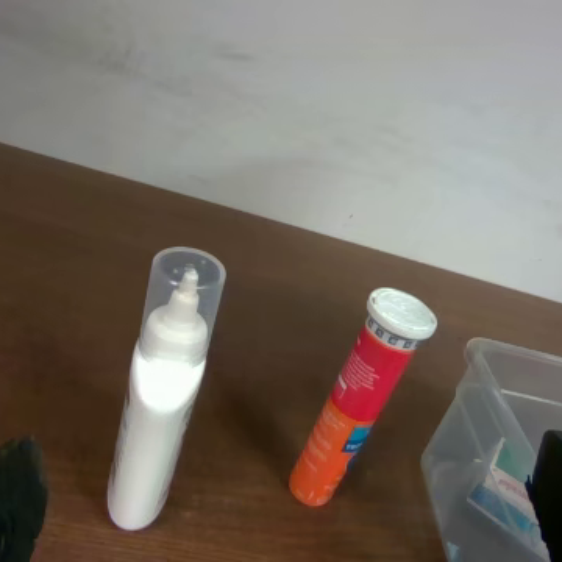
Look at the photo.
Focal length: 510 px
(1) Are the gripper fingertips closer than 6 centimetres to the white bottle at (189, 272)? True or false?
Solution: false
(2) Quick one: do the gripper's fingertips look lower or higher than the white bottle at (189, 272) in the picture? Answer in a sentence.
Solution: In the picture, the gripper's fingertips appear lower than the white bottle at (189, 272).
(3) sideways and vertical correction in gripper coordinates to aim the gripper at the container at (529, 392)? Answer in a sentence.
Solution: It's 15.4 centimetres to the right and 13.6 centimetres down in the gripper's frame.
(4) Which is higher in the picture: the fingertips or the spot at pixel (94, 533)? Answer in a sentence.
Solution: In the picture, the fingertips appear higher than the spot at pixel (94, 533).
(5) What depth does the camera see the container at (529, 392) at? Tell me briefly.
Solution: 32.7 centimetres, roughly.
